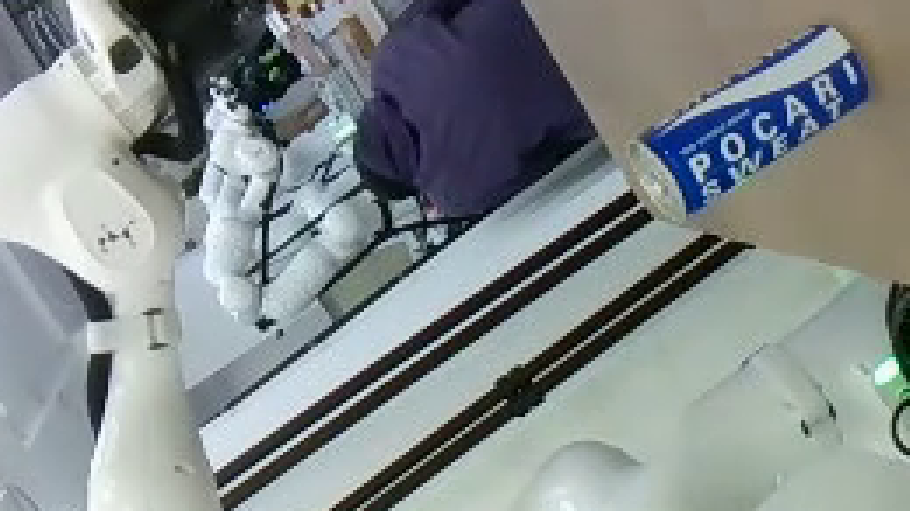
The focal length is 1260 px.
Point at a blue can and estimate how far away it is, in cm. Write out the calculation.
Position in the image: (754, 120)
Edge pixels: (724, 84), (776, 163)
Span in pixels = √((776 − 724)² + (163 − 84)²) = 95 px
Real span ≈ 5.1 cm
Depth = focal length × real span / span in pixels = 1260 × 5.1 / 95 = 67.6 cm
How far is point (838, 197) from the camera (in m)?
0.811
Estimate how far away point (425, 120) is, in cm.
230.2
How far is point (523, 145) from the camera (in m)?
2.366
